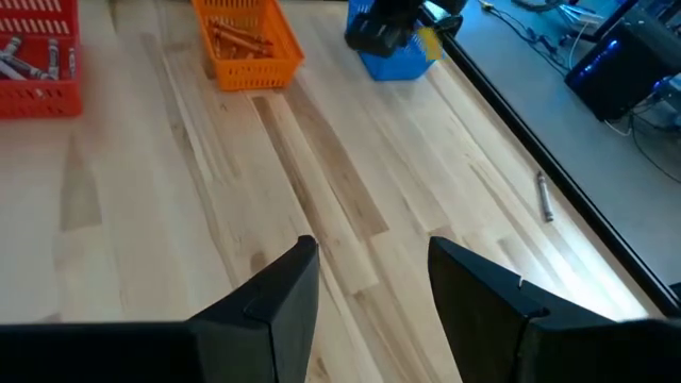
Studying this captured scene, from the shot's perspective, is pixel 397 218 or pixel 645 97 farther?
pixel 645 97

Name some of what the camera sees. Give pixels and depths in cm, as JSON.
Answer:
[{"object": "greyish crayon", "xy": [545, 199], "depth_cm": 51.1}]

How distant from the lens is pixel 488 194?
1.592 feet

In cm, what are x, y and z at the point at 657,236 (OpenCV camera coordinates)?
(181.4, 26.7, 199.5)

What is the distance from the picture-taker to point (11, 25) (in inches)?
14.79

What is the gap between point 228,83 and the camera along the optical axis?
428mm

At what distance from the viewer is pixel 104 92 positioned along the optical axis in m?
0.384

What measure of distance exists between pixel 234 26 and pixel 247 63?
0.134 meters

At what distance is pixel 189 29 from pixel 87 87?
0.167m

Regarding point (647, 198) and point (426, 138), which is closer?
point (426, 138)

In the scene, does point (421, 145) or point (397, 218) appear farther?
point (421, 145)

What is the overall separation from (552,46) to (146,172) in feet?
11.582

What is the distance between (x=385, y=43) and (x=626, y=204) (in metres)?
2.401

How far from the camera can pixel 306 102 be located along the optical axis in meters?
0.474

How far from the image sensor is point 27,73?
0.350 metres

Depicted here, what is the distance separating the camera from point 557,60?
2.896 meters

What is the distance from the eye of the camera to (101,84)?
38.9cm

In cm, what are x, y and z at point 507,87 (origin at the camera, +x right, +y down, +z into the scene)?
(111.9, -72.6, 239.8)
